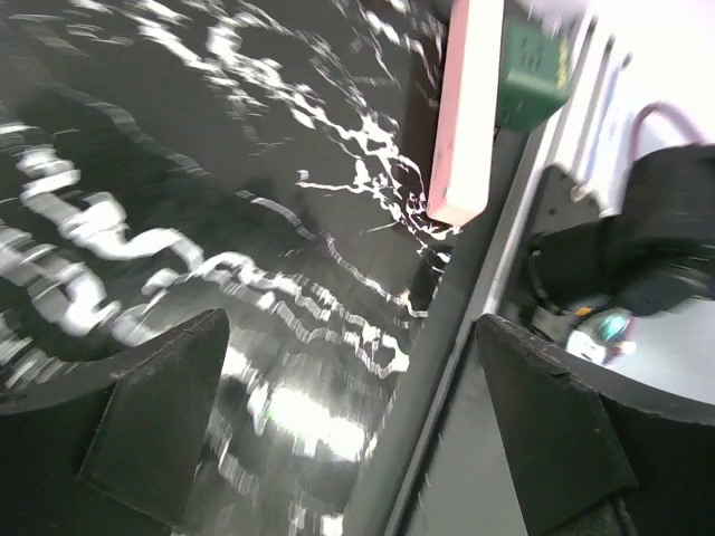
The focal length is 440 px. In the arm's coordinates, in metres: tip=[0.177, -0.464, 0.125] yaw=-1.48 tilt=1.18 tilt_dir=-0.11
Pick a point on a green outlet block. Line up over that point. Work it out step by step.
Green outlet block: at (534, 72)
Spot straight below the gripper: (268, 353)
Error right in the image ≈ 0.164 m
Error up in the image ≈ 0.203 m
Image right, in the arm's axes = (cos(yaw), sin(yaw)) = (cos(-1.48), sin(-1.48)) = (0.091, -0.996)
Image up, in the arm's axes = (-sin(yaw), cos(yaw)) = (0.996, 0.091)
Move = error right × image right + error up × image up = 0.164 × (0.091, -0.996) + 0.203 × (0.996, 0.091) = (0.217, -0.145) m
New position = tip + move = (0.177, -0.464) + (0.217, -0.145) = (0.394, -0.609) m
Length of the move = √(0.217² + (-0.145)²) = 0.261 m
Lined up before the move (within 0.02 m)? 0.261 ≥ 0.02, so no
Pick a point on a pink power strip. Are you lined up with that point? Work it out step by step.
Pink power strip: at (470, 84)
Spot straight below the gripper: (268, 353)
Error right in the image ≈ 0.118 m
Error up in the image ≈ 0.187 m
Image right, in the arm's axes = (cos(yaw), sin(yaw)) = (cos(-1.48), sin(-1.48)) = (0.091, -0.996)
Image up, in the arm's axes = (-sin(yaw), cos(yaw)) = (0.996, 0.091)
Move = error right × image right + error up × image up = 0.118 × (0.091, -0.996) + 0.187 × (0.996, 0.091) = (0.197, -0.101) m
New position = tip + move = (0.177, -0.464) + (0.197, -0.101) = (0.374, -0.565) m
Length of the move = √(0.197² + (-0.101)²) = 0.221 m
Lined up (within 0.02 m)? 0.221 ≥ 0.02, so no
